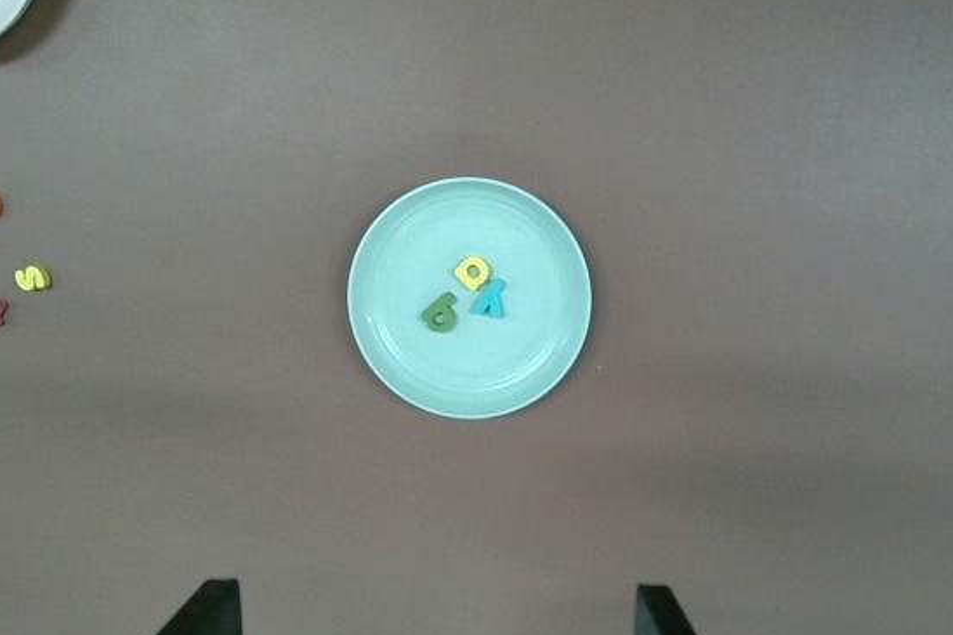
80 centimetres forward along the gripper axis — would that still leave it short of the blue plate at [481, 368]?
no
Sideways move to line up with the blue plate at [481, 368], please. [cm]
0.9 centimetres to the right
